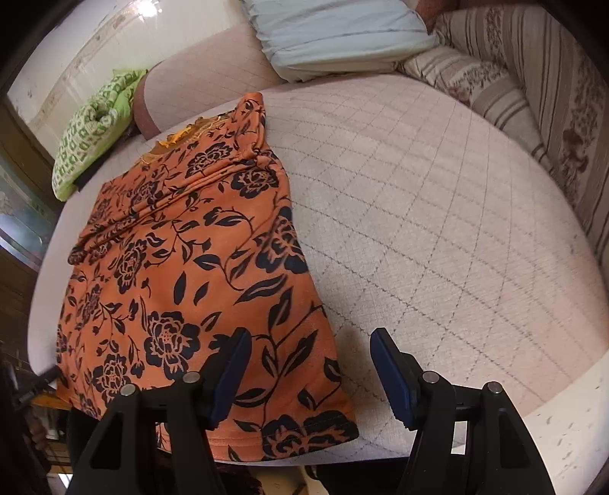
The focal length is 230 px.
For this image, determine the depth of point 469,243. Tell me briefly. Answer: The camera is 170 millimeters from point 469,243.
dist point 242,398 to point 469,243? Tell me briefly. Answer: approx 230 millimeters
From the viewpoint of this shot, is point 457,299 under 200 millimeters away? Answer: yes
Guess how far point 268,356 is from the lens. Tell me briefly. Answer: Maybe 161 millimeters.
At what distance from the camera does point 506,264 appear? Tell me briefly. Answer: 154 millimeters, roughly.
